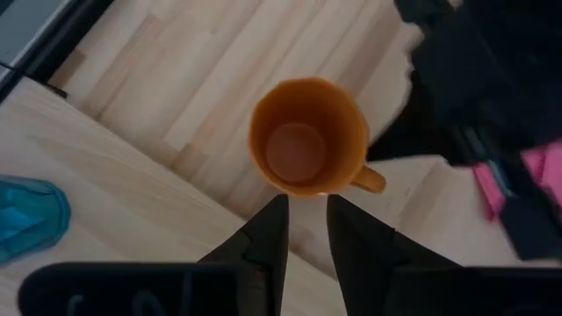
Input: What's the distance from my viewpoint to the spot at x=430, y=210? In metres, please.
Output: 0.308 metres
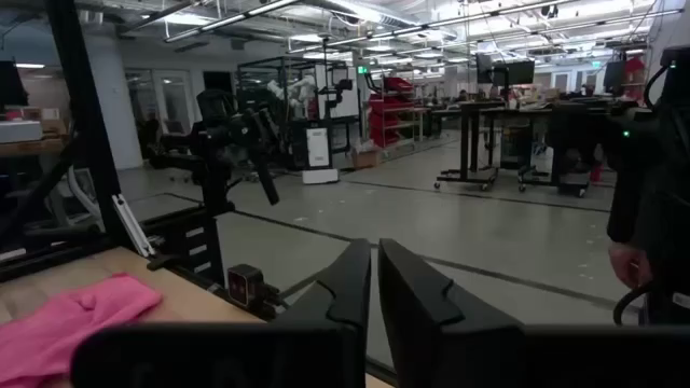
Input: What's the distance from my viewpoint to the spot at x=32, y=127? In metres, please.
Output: 1.839 metres
